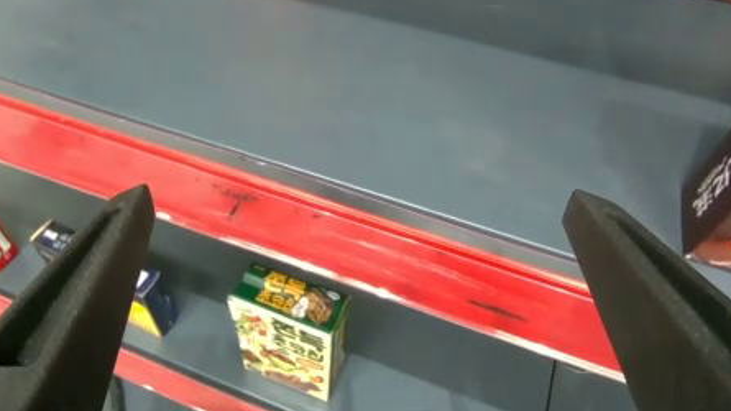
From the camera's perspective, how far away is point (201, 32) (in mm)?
335

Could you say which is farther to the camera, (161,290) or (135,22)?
(161,290)

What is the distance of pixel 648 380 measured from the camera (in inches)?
3.77

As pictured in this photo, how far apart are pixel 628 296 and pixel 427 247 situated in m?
0.162

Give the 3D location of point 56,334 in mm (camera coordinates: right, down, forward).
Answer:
(-46, 19, 76)

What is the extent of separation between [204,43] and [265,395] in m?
0.414

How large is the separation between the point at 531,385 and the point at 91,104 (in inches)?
20.99

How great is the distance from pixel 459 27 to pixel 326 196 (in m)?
0.167

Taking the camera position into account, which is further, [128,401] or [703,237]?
[128,401]

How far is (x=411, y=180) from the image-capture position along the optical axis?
277 mm

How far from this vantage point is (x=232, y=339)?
646 millimetres

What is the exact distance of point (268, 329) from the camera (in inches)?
21.08

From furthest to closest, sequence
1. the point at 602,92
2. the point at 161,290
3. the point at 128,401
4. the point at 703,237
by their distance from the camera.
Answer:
the point at 128,401 → the point at 161,290 → the point at 602,92 → the point at 703,237

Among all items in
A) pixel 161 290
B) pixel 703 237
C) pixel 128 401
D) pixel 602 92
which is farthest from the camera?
pixel 128 401

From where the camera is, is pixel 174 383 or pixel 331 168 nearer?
pixel 331 168

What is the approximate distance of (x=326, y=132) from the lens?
0.292 m

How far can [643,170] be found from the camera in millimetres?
300

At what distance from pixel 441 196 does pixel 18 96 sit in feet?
0.795

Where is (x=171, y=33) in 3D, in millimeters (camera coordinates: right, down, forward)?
(-121, -108, 332)

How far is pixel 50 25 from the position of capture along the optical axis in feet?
1.073

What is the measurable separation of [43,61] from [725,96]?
1.345 feet

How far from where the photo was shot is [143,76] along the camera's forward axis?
1.005 feet

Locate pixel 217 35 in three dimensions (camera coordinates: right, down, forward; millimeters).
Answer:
(-93, -107, 335)
